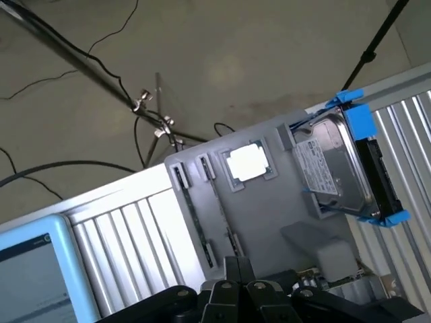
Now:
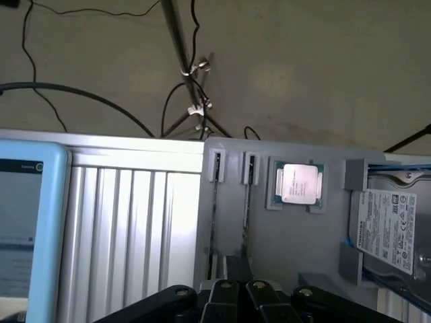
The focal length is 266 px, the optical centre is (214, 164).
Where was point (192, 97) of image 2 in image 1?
[152, 124]
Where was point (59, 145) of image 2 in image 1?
[54, 214]
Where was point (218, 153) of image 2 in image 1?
[175, 167]
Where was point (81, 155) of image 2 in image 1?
[75, 214]
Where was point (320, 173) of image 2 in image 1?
[261, 147]
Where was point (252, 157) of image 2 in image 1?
[202, 158]
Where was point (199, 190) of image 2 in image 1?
[177, 200]
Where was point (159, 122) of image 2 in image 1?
[137, 155]
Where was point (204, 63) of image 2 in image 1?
[145, 94]
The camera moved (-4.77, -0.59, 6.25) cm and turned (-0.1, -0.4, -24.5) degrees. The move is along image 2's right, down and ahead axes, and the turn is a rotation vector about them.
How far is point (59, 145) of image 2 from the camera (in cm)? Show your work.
Match in image 1: (54, 214)
Lens distortion: small
Corrected for the turn = (54, 214) rotated by (0.1, 0.4, 24.5) degrees = (50, 143)
Disparity in x = 50 - 59 = -9 px, too small to triangulate
Depth ≈ 27.7 cm
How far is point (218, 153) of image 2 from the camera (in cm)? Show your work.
Match in image 1: (175, 167)
Lens distortion: small
Corrected for the turn = (175, 167) rotated by (0.1, 0.4, 24.5) degrees = (179, 151)
Disparity in x = 179 - 218 = -39 px
Pixels from centre = 179 - 214 = -35 px
Depth = (focal length · move right - pixels from centre · move ahead) / disparity = (266 · (-4.77) - (-35) · 6.25) / (-39) = (-1268.82 - (-218.75)) / (-39) = -1050.07 / (-39) = 26.9 cm
